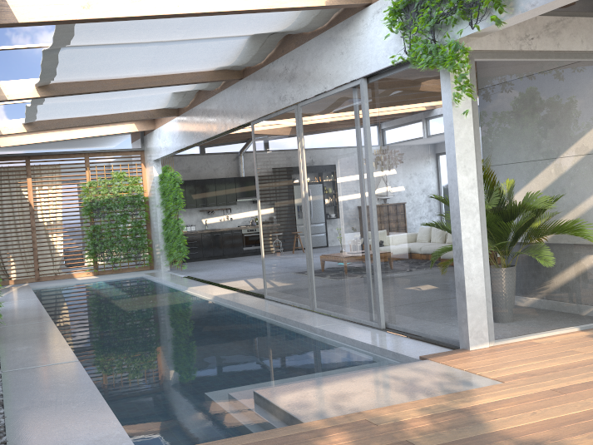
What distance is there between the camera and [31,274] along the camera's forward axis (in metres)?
18.2

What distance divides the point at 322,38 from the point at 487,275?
3.68 meters

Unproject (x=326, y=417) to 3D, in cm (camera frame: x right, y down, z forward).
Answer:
(20, 128, 488)

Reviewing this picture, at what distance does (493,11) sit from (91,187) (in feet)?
46.7

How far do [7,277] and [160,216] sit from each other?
407cm

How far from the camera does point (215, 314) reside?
10.5 meters

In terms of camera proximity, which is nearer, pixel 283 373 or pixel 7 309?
pixel 283 373

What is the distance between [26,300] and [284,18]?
8142mm

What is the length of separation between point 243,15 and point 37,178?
1167 centimetres

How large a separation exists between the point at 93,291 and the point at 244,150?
782cm

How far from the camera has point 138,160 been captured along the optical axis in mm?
18941

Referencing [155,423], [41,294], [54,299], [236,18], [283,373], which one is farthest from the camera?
[41,294]

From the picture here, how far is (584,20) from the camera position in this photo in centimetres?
706

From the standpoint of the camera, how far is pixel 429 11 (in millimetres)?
6490

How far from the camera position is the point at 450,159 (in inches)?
259

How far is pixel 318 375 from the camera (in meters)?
6.40

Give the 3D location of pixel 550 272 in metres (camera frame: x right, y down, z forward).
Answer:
(2.39, 0.47, 6.96)

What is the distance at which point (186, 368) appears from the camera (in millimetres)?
7110

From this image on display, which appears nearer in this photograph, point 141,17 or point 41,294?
point 141,17

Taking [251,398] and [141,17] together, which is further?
[141,17]

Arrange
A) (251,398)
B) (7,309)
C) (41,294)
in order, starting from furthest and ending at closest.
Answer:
1. (41,294)
2. (7,309)
3. (251,398)

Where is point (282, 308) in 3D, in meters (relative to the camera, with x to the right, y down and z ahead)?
(-0.20, 1.19, 10.24)

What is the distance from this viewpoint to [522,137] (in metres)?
6.84
